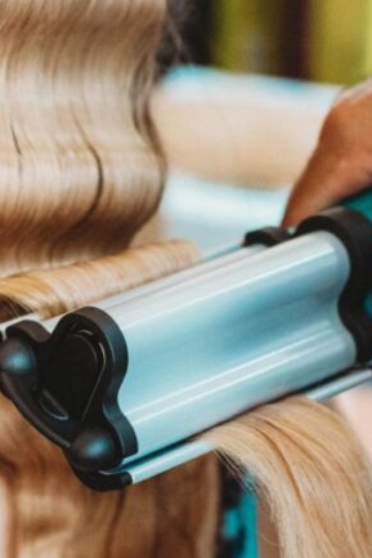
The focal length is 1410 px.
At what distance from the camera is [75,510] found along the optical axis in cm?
81

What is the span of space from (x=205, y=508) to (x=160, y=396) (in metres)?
0.24

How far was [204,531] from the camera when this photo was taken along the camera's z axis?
870 mm

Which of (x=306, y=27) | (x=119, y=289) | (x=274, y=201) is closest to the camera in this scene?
(x=119, y=289)

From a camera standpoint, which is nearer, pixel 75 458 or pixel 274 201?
pixel 75 458

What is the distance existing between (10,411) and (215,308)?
19cm

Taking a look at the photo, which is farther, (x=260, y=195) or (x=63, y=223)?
(x=260, y=195)

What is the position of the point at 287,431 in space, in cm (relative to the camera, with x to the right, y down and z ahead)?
(5, 7, 69)

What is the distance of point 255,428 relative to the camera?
68 centimetres

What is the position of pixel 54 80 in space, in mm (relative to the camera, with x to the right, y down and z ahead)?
(-75, -114, 811)

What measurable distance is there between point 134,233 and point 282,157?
100cm

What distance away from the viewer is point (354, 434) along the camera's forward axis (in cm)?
73

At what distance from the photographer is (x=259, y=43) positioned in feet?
7.09

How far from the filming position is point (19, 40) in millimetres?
775

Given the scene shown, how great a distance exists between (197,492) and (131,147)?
213 millimetres

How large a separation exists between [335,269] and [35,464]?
0.70 feet

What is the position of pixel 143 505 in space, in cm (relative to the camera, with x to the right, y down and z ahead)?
(-2, 13, 83)

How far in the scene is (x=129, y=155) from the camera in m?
0.83

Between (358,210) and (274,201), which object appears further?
(274,201)

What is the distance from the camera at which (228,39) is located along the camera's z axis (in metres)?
2.19

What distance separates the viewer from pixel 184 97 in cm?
193

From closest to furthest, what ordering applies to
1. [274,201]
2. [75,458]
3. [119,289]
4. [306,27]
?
1. [75,458]
2. [119,289]
3. [274,201]
4. [306,27]

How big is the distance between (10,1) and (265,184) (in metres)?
1.08
